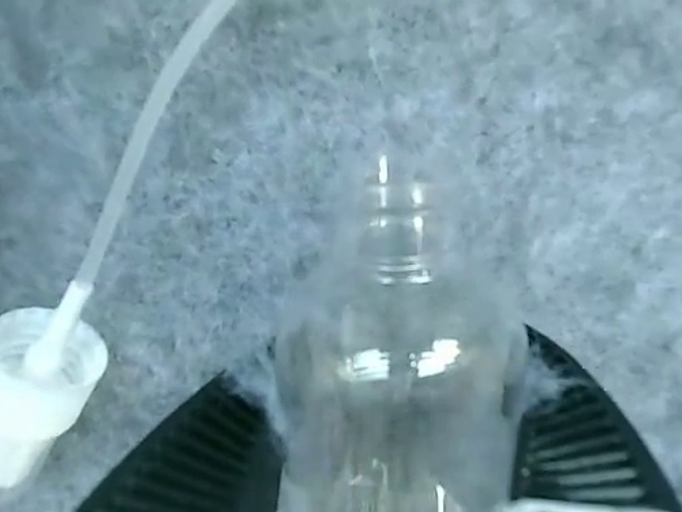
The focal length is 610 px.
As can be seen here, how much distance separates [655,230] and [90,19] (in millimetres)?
114

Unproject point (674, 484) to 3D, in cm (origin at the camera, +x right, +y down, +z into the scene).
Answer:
(8.0, 5.4, 14.7)

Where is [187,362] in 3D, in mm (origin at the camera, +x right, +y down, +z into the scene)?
(-35, 24, 139)

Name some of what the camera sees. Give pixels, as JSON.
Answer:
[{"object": "clear bottle", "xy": [393, 343]}]

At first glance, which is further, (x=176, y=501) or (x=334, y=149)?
(x=334, y=149)

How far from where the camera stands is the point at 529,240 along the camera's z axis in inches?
4.87

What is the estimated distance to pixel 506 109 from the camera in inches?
4.48

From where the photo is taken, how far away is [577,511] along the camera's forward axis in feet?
0.26

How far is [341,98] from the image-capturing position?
114 mm

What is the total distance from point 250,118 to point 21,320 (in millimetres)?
62

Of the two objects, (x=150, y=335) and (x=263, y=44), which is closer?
(x=263, y=44)

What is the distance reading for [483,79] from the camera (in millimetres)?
112

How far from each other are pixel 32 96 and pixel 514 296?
10.3cm

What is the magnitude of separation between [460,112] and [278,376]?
59 mm

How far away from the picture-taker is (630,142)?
11.5 cm

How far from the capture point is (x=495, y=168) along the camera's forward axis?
0.388 feet

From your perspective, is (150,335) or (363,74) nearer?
(363,74)

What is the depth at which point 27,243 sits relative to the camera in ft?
0.42
